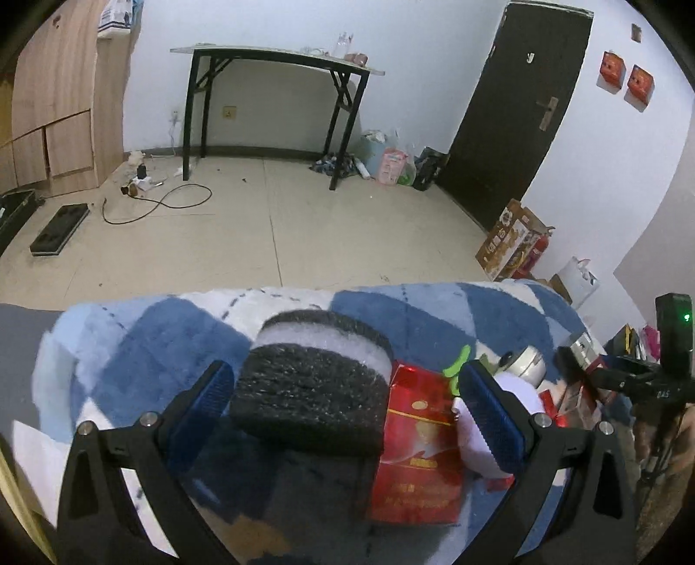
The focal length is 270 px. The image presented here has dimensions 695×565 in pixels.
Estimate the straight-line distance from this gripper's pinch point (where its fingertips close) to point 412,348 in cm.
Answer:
7.8

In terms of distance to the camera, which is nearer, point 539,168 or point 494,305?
point 494,305

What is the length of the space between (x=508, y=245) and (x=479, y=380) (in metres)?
1.520

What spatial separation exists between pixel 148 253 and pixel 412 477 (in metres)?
1.077

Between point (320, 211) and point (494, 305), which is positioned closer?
point (494, 305)

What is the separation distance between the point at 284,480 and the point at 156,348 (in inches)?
4.35

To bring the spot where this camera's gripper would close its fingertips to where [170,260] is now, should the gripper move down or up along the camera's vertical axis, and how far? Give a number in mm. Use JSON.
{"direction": "up", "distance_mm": 134}

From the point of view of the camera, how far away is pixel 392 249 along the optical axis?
4.335ft

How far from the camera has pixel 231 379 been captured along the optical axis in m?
0.102

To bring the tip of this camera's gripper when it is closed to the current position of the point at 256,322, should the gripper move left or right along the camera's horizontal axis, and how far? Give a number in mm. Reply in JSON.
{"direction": "left", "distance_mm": 60}

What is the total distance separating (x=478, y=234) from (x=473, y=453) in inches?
77.79

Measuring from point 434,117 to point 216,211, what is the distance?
5.730ft

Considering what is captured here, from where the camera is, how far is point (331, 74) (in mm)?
1345

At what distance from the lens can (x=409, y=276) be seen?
47.99 inches

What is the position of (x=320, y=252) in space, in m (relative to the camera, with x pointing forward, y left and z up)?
(1.139, 0.113, 0.153)

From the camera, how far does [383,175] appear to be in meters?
1.895

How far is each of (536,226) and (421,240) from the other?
2.211ft

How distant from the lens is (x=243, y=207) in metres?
1.191

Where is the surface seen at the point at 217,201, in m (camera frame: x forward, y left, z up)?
(1.161, 0.633, 0.421)

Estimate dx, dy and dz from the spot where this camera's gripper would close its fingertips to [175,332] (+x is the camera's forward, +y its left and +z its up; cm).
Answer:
(1.9, 11.2, 0.6)

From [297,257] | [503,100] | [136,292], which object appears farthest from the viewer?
[503,100]

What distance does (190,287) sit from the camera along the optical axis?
0.794m

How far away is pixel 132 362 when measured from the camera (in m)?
0.124

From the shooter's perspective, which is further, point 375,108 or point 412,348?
point 375,108

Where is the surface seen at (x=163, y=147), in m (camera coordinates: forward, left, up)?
(1.258, 1.182, 0.906)

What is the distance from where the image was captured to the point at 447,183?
208.1cm

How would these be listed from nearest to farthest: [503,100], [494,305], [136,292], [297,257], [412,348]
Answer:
1. [412,348]
2. [494,305]
3. [136,292]
4. [297,257]
5. [503,100]
